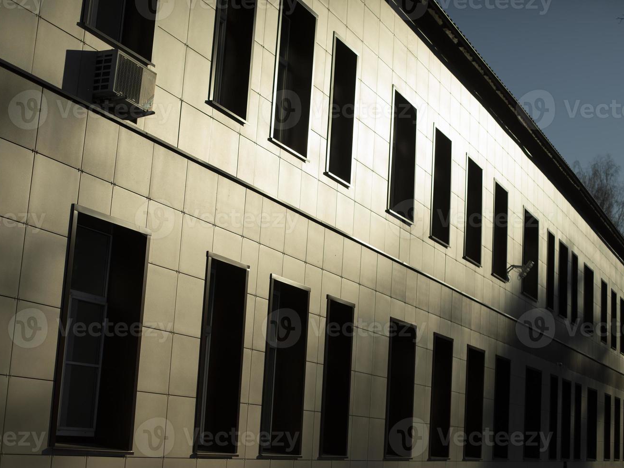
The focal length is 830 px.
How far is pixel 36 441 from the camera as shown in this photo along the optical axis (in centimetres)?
727

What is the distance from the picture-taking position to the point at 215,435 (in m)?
10.1

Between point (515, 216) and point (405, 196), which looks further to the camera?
point (515, 216)

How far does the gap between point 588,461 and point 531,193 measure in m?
11.5

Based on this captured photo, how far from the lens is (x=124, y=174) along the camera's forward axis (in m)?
8.47

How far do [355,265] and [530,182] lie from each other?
11.8m

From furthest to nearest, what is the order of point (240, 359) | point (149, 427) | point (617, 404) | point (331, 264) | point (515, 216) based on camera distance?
point (617, 404), point (515, 216), point (331, 264), point (240, 359), point (149, 427)

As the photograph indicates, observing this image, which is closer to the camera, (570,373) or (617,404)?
(570,373)

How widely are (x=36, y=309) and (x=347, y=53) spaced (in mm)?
7839

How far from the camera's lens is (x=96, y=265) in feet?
28.7

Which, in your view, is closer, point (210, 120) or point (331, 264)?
point (210, 120)

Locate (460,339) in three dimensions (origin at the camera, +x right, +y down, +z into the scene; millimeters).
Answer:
(3185, 2268, 17771)

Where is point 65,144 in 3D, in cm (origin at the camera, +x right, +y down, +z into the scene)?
(-230, -83, 773)

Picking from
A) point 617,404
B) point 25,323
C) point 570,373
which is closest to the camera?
point 25,323

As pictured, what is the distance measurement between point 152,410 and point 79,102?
327 cm

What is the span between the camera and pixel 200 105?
383 inches

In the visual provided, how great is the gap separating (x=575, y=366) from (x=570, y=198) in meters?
5.69

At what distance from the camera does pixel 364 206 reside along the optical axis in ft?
44.9

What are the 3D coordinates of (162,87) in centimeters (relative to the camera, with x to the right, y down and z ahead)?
(-164, -160, 906)

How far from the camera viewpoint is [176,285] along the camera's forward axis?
9.25 metres

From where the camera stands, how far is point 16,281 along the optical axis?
718 cm

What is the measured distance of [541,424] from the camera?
77.0 feet

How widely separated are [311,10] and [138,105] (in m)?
4.85
